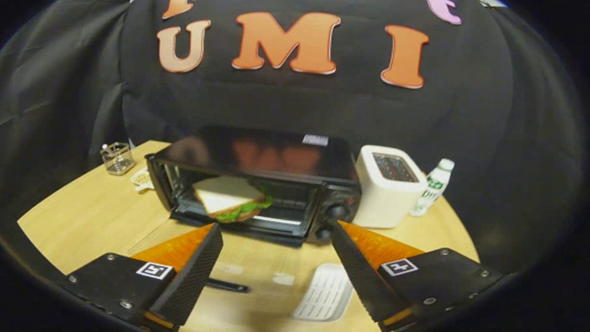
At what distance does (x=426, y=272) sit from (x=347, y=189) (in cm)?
22.8

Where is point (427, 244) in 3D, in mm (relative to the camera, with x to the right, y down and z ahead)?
(312, 213, 398)

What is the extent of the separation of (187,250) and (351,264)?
0.317ft

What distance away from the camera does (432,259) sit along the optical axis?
0.254ft

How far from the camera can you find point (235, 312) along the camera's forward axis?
25.2cm

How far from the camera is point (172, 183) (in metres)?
0.389

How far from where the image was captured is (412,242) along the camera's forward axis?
0.408 meters

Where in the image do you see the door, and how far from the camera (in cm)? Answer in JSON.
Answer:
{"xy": [245, 272], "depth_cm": 33.5}

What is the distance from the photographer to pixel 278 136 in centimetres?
46.9

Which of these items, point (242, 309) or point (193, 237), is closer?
point (193, 237)

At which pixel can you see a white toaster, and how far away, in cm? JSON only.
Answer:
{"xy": [389, 184], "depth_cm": 36.2}

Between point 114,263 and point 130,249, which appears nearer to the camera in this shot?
point 114,263

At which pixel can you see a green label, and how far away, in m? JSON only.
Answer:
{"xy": [434, 185], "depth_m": 0.422}

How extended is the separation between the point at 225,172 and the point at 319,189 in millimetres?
145

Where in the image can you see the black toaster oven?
(256, 180)

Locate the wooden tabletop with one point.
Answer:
(88, 217)

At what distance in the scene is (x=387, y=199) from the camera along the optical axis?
372mm

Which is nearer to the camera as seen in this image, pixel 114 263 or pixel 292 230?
pixel 114 263

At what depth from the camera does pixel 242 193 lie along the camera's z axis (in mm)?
394

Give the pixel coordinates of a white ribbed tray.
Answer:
(325, 295)

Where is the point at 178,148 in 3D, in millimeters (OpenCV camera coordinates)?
(-225, -36, 371)

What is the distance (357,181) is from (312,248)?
0.185 metres

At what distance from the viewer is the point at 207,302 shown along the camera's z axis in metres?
0.259
